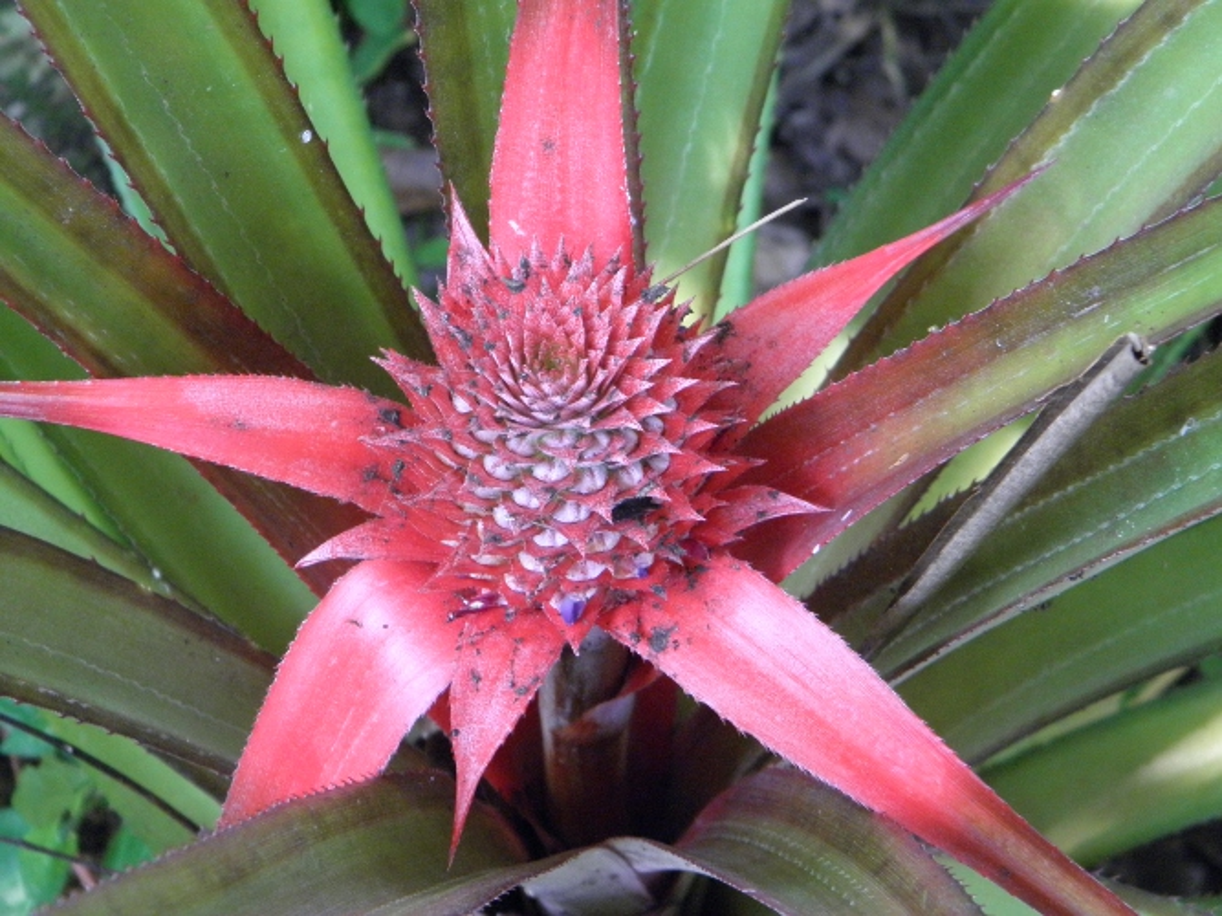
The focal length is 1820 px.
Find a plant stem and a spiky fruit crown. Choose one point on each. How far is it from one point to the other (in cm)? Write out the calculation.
Plant stem: pixel (587, 741), depth ~ 50.0 cm
Spiky fruit crown: pixel (554, 435), depth ~ 40.0 cm
Offset in the image plane ~ 8.3 cm
Depth offset = 50.0 - 40.0 = 10.0 cm
Distance = sqrt(offset in the image plane**2 + depth offset**2) = sqrt(8.3**2 + 10.0**2) = 13.0 cm
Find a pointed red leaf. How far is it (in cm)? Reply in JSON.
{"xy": [823, 308], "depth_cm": 44.2}
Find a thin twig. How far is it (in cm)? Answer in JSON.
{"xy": [1014, 480], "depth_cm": 38.8}
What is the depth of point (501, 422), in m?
0.402
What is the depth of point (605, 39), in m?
0.452
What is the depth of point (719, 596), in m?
0.421
